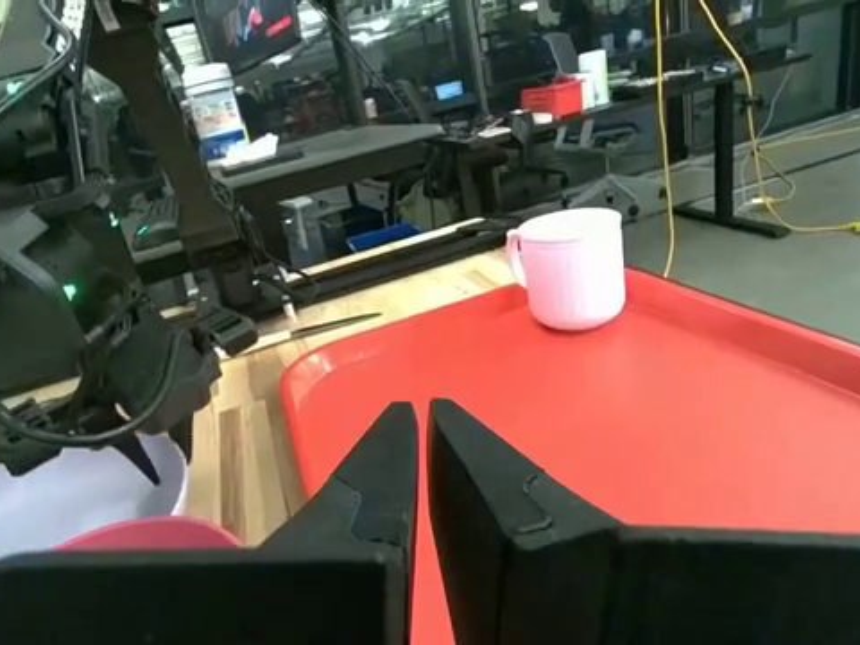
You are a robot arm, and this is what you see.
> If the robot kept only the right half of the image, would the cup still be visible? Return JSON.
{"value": "yes"}
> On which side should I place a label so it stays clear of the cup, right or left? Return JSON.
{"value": "left"}
